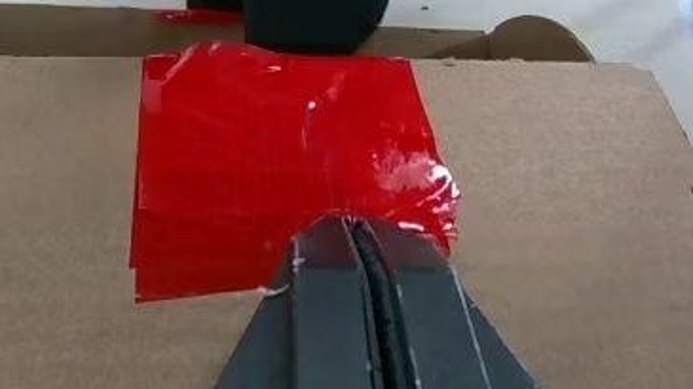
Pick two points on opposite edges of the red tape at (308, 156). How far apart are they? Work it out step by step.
True size ≈ 4.7 cm
Edges: (137, 176), (433, 142)
Size in pixels = √((433 − 137)² + (176 − 142)²) = 298 px
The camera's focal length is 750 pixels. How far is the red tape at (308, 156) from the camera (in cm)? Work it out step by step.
Distance from the camera = focal length × true size ÷ size in pixels = 750 × 4.7 ÷ 298 = 11.8 cm
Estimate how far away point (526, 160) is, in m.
0.123
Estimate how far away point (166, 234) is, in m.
0.105
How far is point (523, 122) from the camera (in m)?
0.128
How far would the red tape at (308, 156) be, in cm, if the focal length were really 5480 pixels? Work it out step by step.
Distance from the camera = focal length × true size ÷ size in pixels = 5480 × 4.7 ÷ 298 = 86.4 cm
